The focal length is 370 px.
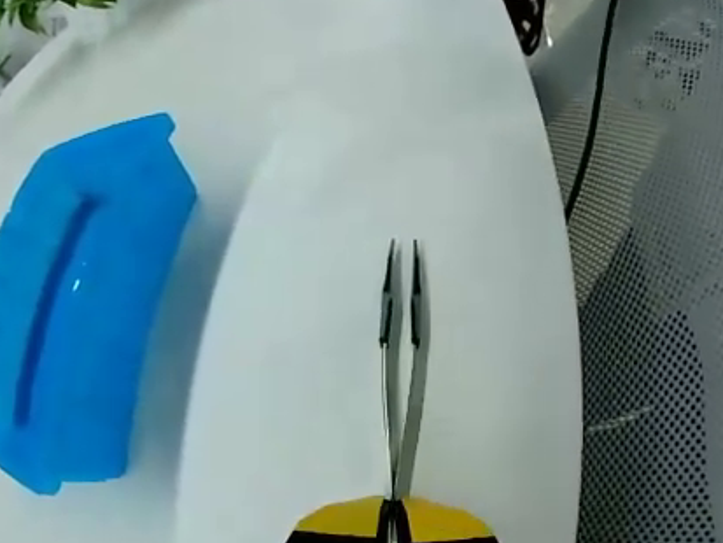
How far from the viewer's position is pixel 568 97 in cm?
21.1

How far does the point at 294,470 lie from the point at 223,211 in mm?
130

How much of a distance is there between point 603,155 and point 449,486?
211mm

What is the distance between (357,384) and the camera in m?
0.137

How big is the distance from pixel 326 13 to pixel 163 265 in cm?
28.7

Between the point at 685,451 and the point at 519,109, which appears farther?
the point at 519,109

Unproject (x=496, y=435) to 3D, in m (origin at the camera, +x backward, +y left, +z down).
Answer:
(-0.123, -0.051, 0.061)

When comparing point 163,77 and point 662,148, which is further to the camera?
point 163,77

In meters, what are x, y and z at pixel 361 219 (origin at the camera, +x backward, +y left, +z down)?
(-0.172, 0.000, -0.024)

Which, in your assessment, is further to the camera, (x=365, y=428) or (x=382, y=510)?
(x=365, y=428)

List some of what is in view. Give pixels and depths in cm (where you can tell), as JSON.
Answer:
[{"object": "blue container", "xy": [70, 302]}, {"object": "tweezers", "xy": [415, 401], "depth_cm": 13.2}]

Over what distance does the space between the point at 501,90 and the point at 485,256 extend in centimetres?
13.9

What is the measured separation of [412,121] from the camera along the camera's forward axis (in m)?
0.204

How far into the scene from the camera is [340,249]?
16.5 centimetres

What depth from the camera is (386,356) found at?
5.56 inches

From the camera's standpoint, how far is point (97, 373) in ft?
0.374

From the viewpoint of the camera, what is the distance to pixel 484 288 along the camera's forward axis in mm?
152

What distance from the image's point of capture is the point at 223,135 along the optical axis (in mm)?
213
